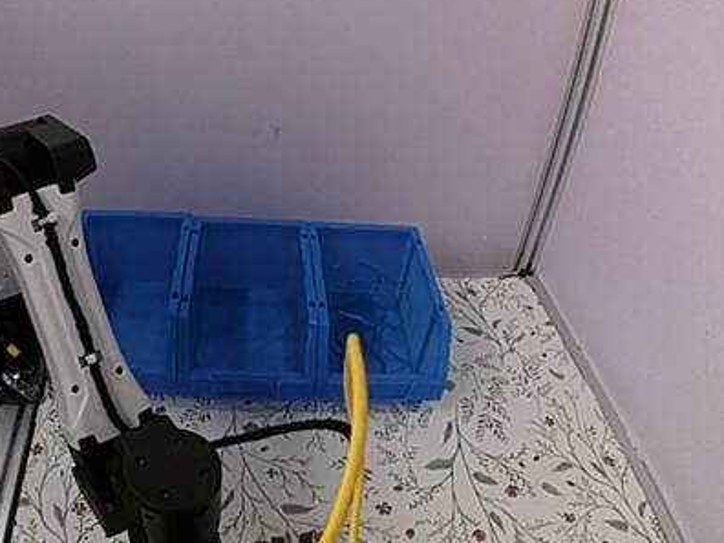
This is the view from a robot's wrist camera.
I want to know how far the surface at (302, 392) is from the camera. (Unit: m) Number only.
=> 0.690
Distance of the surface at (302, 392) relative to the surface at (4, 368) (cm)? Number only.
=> 35.7
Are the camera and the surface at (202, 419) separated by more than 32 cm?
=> yes
